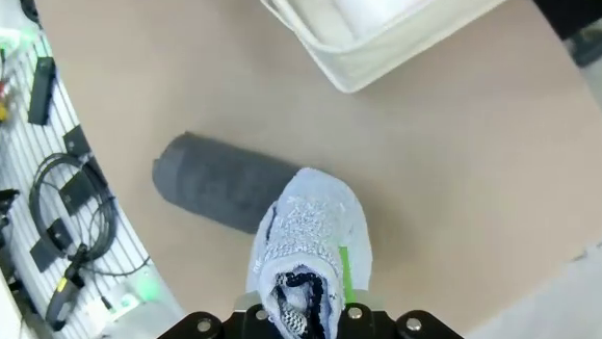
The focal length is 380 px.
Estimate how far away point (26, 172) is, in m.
0.698
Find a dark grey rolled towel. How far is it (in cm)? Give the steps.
Pixel: (217, 182)
Opposite edges: (209, 217), (234, 146)
Size in the image = sqrt((234 - 209)^2 + (217 - 146)^2) = 75 px
Actual size: about 8.1 cm
Depth = focal length * actual size / size in the image = 380 * 8.1 / 75 = 41.0 cm
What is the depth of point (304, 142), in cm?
43.2
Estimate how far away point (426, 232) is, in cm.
41.1
